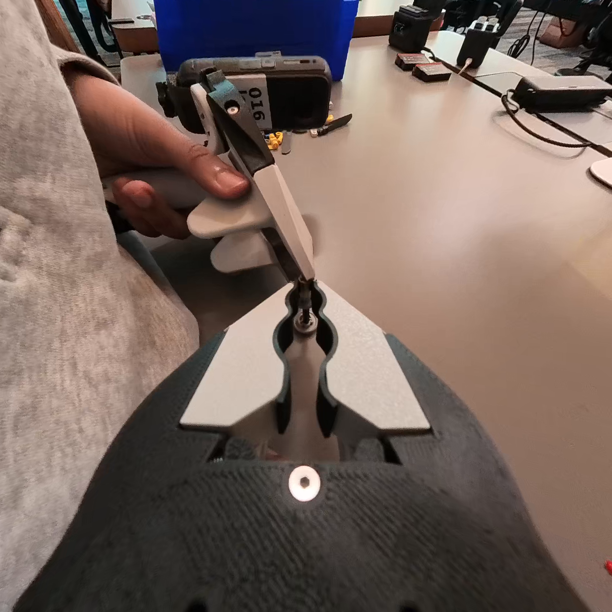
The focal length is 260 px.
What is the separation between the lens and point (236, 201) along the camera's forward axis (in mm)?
150

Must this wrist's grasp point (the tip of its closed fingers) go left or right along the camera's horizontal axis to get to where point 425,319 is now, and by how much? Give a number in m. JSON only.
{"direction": "right", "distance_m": 0.092}

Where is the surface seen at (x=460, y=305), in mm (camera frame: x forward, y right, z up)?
(207, 124, 0)

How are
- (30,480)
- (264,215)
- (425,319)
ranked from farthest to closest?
(425,319), (264,215), (30,480)

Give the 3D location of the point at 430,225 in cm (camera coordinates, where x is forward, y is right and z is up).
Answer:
(25.7, 12.5, 8.1)

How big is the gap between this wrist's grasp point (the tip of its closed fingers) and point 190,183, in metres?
0.103

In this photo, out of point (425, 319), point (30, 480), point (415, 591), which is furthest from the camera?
point (425, 319)

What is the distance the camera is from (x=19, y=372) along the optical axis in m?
0.079

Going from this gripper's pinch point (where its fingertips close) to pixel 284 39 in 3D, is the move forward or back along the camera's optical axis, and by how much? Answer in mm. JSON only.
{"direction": "forward", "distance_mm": 224}

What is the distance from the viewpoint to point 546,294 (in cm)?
21.5

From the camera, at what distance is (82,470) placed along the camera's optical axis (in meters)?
0.083

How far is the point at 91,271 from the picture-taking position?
11.1 centimetres

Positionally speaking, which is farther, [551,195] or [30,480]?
[551,195]

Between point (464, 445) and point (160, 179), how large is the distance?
0.675 ft

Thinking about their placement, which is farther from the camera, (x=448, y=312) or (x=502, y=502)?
(x=448, y=312)

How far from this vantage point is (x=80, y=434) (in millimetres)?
86

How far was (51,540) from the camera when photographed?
0.229 feet

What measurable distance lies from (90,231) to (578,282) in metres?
0.350

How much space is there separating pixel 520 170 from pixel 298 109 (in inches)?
11.41

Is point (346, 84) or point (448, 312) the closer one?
point (448, 312)

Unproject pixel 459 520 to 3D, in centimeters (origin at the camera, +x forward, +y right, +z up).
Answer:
(4.5, 2.7, -3.8)

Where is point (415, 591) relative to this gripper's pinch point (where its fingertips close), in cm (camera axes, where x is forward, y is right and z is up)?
(-11.4, 1.6, -5.7)

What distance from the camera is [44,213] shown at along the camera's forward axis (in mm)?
97

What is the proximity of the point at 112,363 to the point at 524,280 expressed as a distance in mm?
298

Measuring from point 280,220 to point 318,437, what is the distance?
128 mm

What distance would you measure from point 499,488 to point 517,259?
9.92 inches

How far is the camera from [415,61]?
47.7 centimetres
